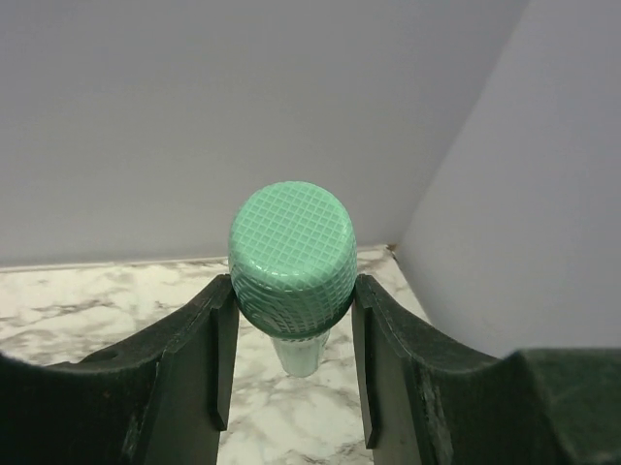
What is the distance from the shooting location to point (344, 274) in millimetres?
113

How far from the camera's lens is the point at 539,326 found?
0.533 metres

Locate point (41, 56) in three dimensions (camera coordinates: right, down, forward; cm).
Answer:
(-28.7, -18.8, 39.8)

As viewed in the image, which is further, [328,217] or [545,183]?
[545,183]

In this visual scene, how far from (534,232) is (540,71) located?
222 mm

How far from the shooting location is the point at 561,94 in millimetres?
489

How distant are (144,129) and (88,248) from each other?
0.236m

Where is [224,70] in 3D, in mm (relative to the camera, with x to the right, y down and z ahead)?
(-108, -202, 465)

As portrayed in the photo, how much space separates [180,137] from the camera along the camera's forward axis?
1.674 feet

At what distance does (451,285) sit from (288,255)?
2.130 ft

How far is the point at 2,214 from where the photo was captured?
0.513 m

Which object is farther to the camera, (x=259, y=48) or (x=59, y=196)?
(x=59, y=196)

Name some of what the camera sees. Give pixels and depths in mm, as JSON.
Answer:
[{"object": "green mic", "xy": [292, 254], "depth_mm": 107}]

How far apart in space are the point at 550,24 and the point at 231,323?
1.939ft

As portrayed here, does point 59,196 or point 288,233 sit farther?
point 59,196

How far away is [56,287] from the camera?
0.566 meters

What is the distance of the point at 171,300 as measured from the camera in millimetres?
598

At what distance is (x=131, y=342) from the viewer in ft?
0.270
